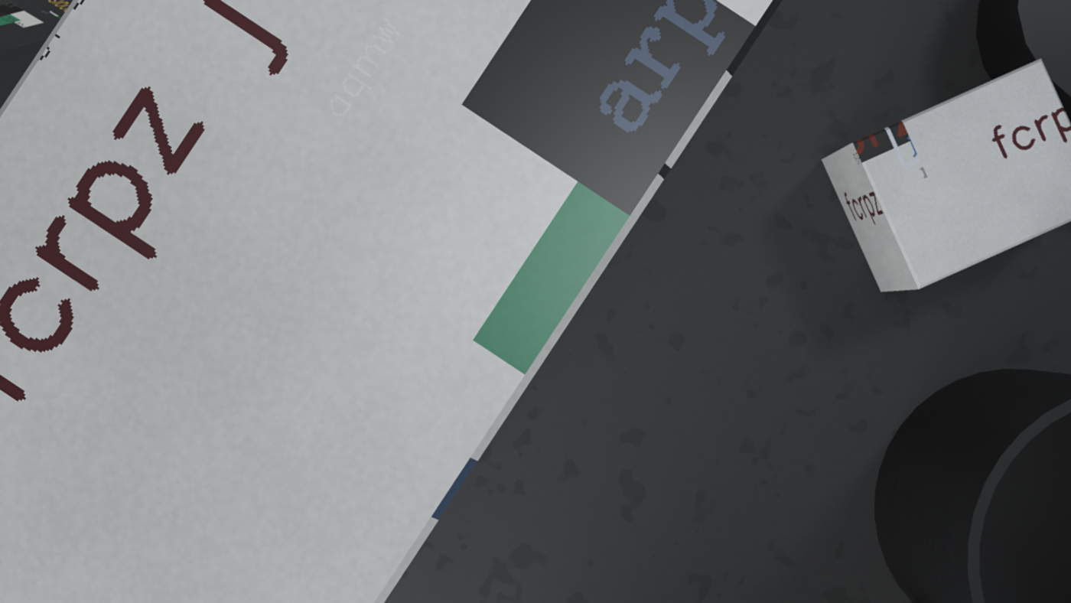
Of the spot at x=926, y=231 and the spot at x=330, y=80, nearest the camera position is the spot at x=330, y=80.
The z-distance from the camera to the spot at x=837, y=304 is 40.6 cm.
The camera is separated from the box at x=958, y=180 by 36.4 cm.
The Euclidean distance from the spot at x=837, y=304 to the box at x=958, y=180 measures 6.1 cm.
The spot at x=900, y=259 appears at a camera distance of 36.9 cm.
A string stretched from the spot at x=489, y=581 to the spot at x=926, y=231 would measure 17.8 cm.
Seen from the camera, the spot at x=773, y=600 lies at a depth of 40.5 cm.
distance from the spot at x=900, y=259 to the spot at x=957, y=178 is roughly 2.9 cm
